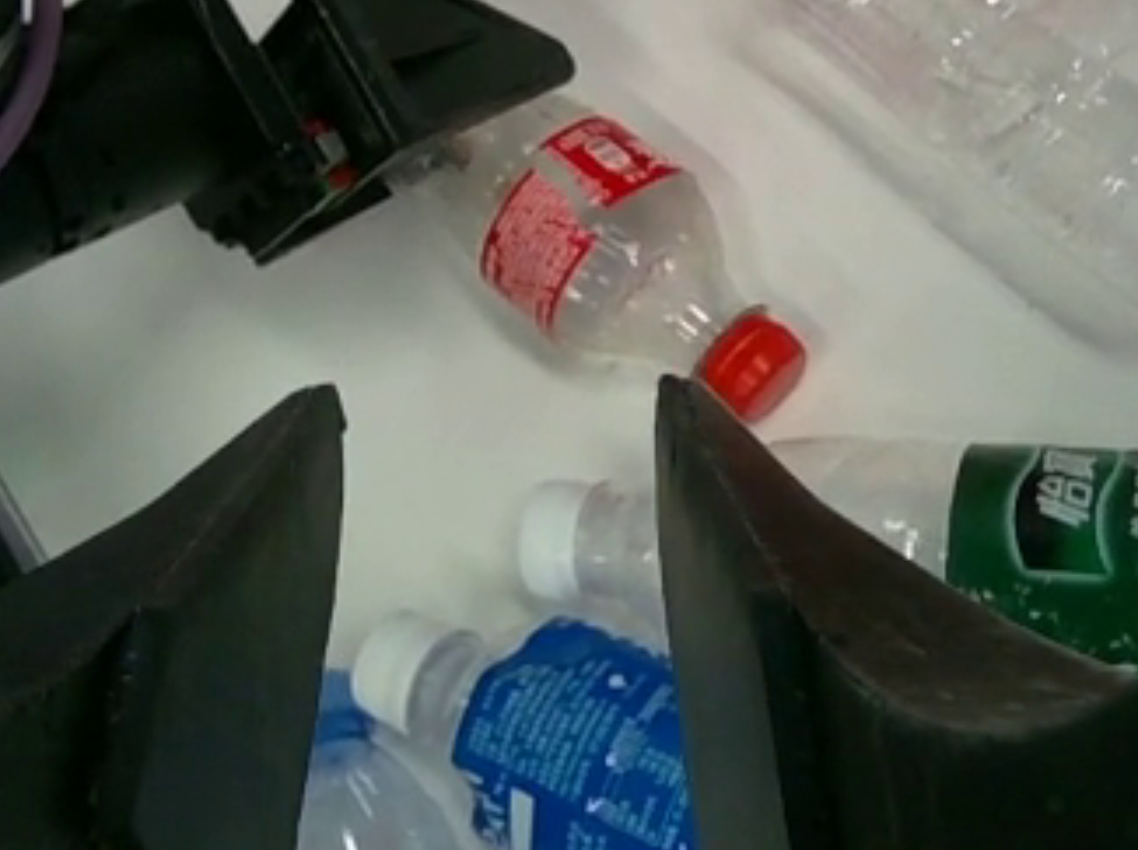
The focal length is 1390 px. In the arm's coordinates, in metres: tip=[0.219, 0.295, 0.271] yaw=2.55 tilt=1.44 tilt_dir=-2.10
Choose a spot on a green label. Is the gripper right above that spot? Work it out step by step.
Green label: at (1094, 547)
Where the gripper would land: (944, 780)
Error right in the image ≈ 0.048 m
Error up in the image ≈ 0.032 m
Image right, in the arm's axes = (cos(yaw), sin(yaw)) = (cos(2.55), sin(2.55)) = (-0.830, 0.558)
Image up, in the arm's axes = (-sin(yaw), cos(yaw)) = (-0.558, -0.830)
Move = error right × image right + error up × image up = 0.048 × (-0.830, 0.558) + 0.032 × (-0.558, -0.830) = (-0.058, 0.000) m
Goal = tip + move = (0.219, 0.295) + (-0.058, 0.000) = (0.161, 0.295) m
Length of the move = √((-0.058)² + 0.000²) = 0.058 m
Lined up (within 0.02 m)? 0.058 ≥ 0.02, so no
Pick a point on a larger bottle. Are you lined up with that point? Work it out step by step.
Larger bottle: at (971, 47)
Where the gripper would land: (944, 780)
Error right in the image ≈ 0.043 m
Error up in the image ≈ 0.181 m
Image right, in the arm's axes = (cos(yaw), sin(yaw)) = (cos(2.55), sin(2.55)) = (-0.830, 0.558)
Image up, in the arm's axes = (-sin(yaw), cos(yaw)) = (-0.558, -0.830)
Move = error right × image right + error up × image up = 0.043 × (-0.830, 0.558) + 0.181 × (-0.558, -0.830) = (-0.137, -0.126) m
Goal = tip + move = (0.219, 0.295) + (-0.137, -0.126) = (0.082, 0.169) m
Length of the move = √((-0.137)² + (-0.126)²) = 0.186 m
Lined up (within 0.02 m)? 0.186 ≥ 0.02, so no
